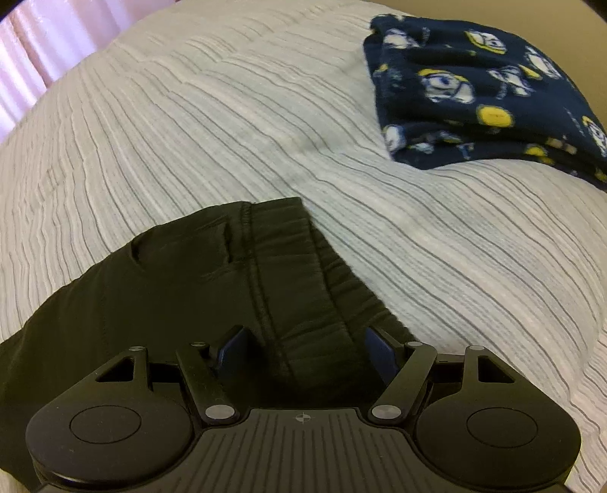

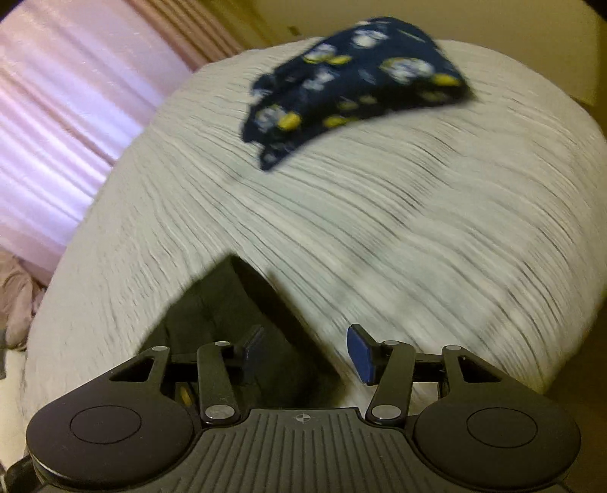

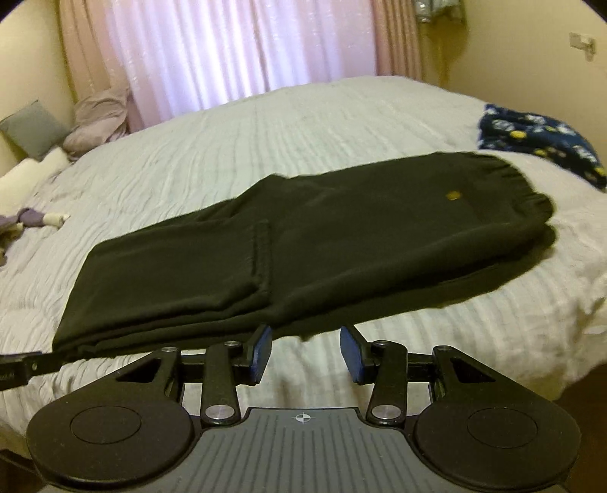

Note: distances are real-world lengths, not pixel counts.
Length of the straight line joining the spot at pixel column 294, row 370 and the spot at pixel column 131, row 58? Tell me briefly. Looks like 2168 mm.
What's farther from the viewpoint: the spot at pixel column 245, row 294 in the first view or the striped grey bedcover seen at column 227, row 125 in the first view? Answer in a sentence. The striped grey bedcover seen at column 227, row 125 in the first view is more distant.
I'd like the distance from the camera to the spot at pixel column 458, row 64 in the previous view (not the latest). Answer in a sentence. I'd say 319 mm.
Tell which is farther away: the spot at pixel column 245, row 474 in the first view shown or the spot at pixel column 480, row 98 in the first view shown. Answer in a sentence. I'd go with the spot at pixel column 480, row 98 in the first view shown.
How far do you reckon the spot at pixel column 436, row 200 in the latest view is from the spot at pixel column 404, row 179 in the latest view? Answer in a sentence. That's roughly 54 mm.
